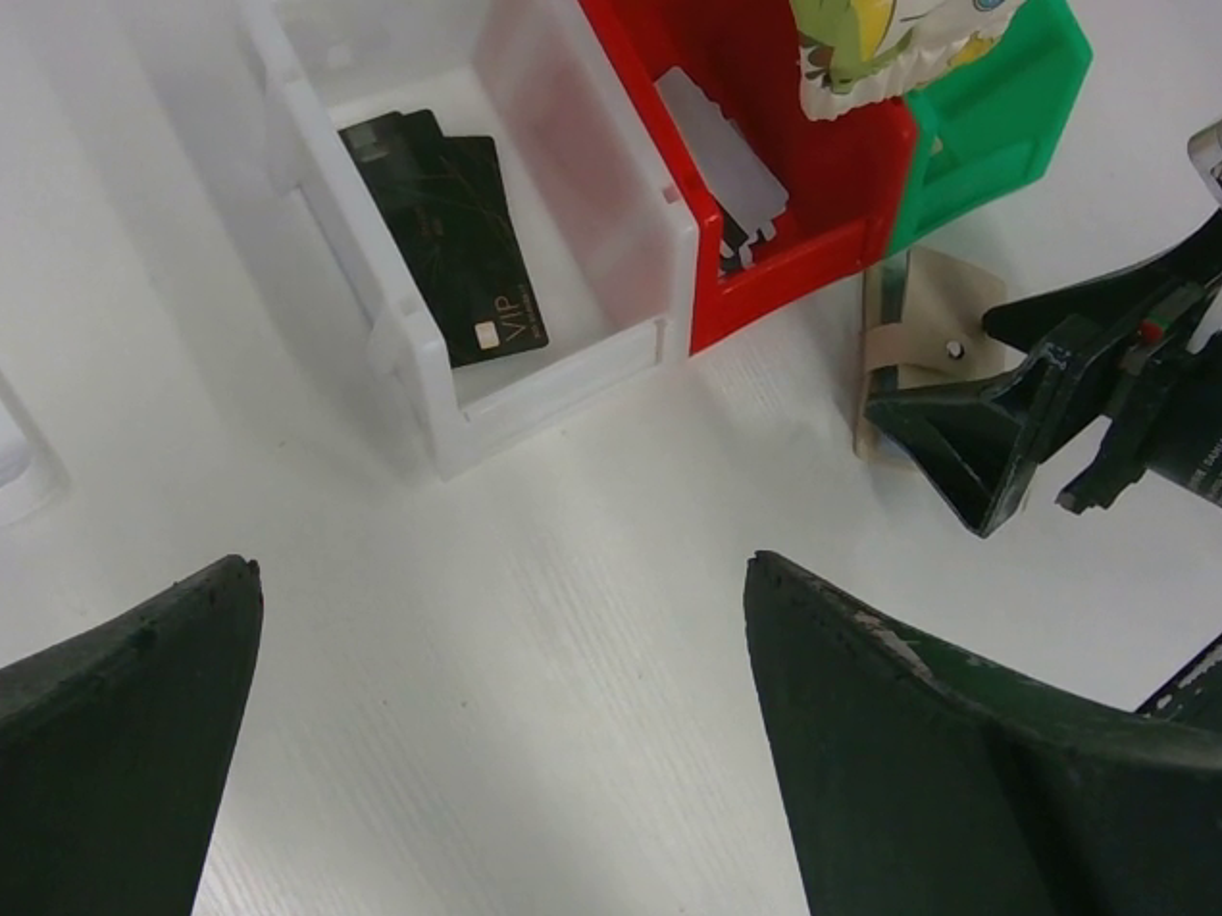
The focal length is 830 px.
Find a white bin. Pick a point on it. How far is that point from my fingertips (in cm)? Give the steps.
Where the fingertips would meet: at (499, 569), depth: about 14.9 cm
White bin: at (493, 62), depth: about 36.5 cm
Forward = object depth - fingertip depth = 36.5 - 14.9 = 21.6 cm
Right of the fingertips: about -0.5 cm
Down from the fingertips: about -19.6 cm
Total distance = sqrt(forward^2 + right^2 + down^2) = sqrt(21.6^2 + (-0.5)^2 + (-19.6)^2) = 29.2 cm
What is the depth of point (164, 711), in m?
0.106
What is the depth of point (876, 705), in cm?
9.5
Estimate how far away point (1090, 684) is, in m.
0.424
